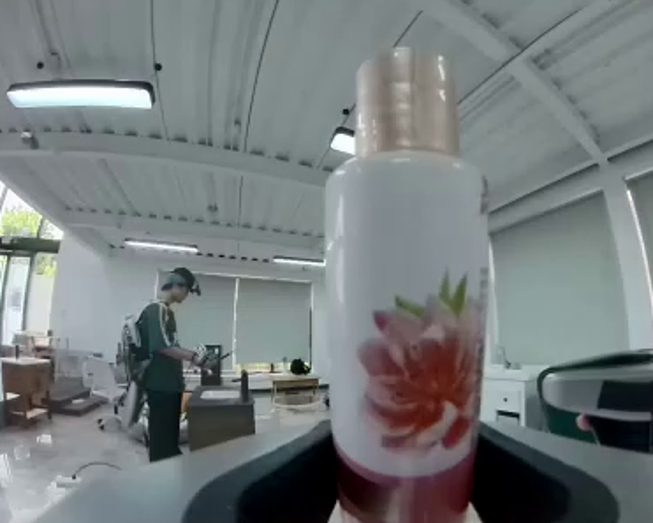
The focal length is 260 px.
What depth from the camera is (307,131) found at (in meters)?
2.319

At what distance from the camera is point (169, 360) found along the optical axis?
1.953 metres

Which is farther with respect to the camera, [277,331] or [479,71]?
[277,331]

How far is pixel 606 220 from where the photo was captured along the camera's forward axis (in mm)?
1706

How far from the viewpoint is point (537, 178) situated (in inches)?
87.55

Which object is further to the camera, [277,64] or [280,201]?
[280,201]

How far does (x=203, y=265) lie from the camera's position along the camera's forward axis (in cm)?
579.9

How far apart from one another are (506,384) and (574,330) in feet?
3.197

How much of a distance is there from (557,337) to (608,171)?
73.20 inches

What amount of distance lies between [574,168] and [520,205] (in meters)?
0.855

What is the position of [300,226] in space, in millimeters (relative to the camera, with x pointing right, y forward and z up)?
(-425, 4371, 560)

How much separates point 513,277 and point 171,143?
13.022ft

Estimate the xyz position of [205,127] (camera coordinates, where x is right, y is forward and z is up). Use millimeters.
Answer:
(-1109, 2302, 1176)

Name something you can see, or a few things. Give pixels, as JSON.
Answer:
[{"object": "bottle", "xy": [407, 372]}]

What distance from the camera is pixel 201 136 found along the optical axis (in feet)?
7.902

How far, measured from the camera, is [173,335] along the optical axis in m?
2.079

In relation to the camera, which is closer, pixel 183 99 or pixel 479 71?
pixel 479 71

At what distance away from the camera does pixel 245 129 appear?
232.3cm
